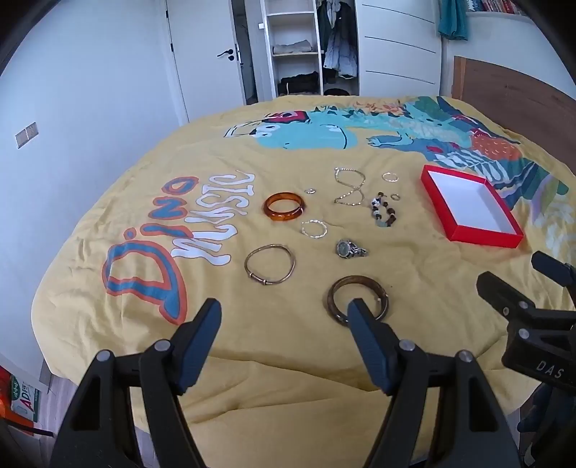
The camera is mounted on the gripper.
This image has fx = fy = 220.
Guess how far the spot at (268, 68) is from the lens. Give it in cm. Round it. About 124 centimeters
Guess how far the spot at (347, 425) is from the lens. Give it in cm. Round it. About 14 centimeters
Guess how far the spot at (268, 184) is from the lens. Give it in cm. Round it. About 46 centimeters
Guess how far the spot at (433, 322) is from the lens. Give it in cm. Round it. About 21 centimeters
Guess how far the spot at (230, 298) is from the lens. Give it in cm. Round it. About 26 centimeters
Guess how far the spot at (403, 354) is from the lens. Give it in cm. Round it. About 7 centimeters
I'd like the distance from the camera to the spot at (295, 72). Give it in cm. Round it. About 152 centimeters
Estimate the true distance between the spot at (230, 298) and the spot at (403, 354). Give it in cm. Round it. About 23 centimeters
